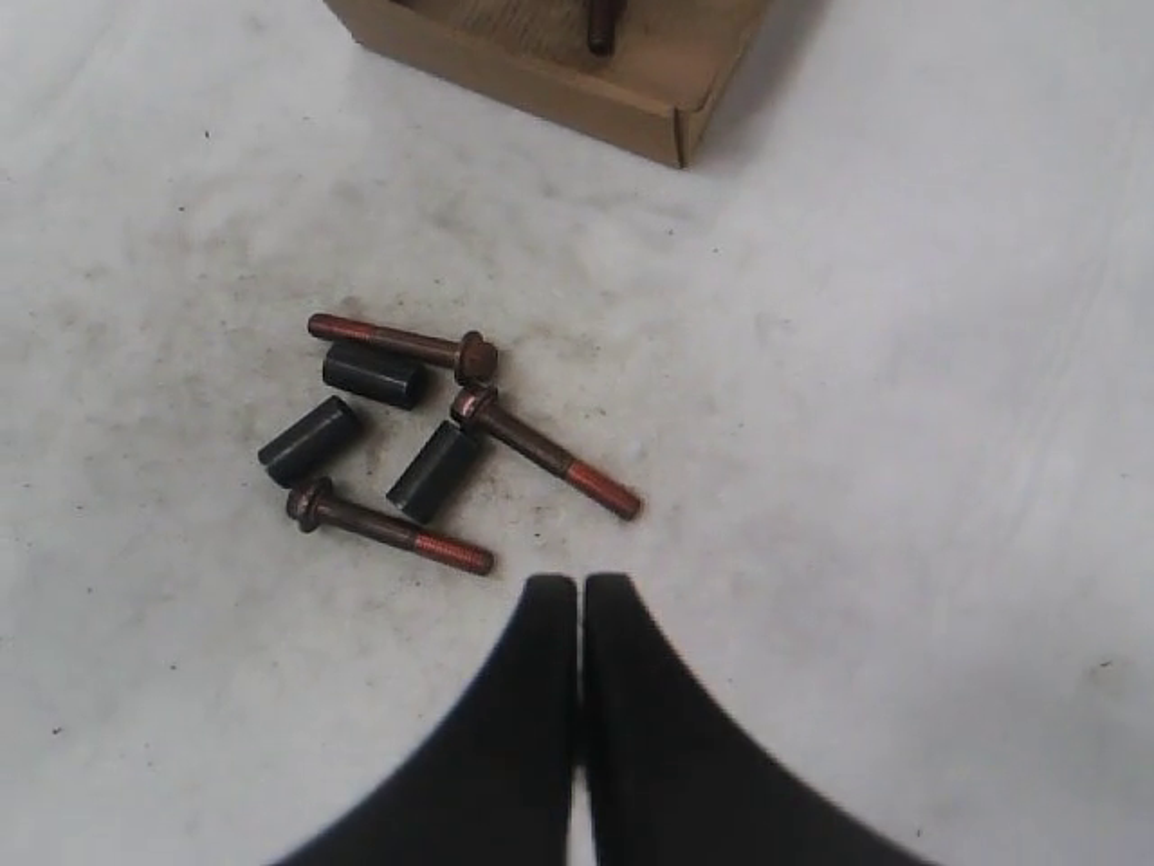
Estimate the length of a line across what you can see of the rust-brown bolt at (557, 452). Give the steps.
Physical span ≈ 7.2 cm
Opposite edges: (459, 396), (640, 500)
Span in pixels = √((640 - 459)² + (500 - 396)²) = 209 px
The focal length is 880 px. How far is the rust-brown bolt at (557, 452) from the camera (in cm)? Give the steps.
Distance from the camera = focal length × physical span / span in pixels = 880 × 7.2 / 209 = 30.3 cm
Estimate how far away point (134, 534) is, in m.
0.33
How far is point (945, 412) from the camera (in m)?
0.30
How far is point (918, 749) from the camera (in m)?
0.28
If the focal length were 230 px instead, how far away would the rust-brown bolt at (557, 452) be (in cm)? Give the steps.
Distance from the camera = focal length × physical span / span in pixels = 230 × 7.2 / 209 = 7.9 cm
